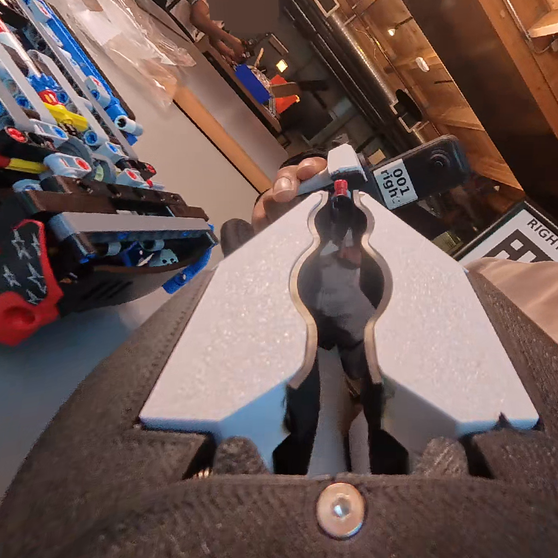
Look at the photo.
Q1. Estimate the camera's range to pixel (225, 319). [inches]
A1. 3.4 in, roughly.

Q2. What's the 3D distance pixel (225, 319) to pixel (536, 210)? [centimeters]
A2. 95.5 cm

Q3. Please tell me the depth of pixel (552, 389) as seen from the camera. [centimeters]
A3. Pixel (552, 389) sits about 6.5 cm away.

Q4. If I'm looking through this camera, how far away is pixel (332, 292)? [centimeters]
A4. I'd say 46.9 cm.

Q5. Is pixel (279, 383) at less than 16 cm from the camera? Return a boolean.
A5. true

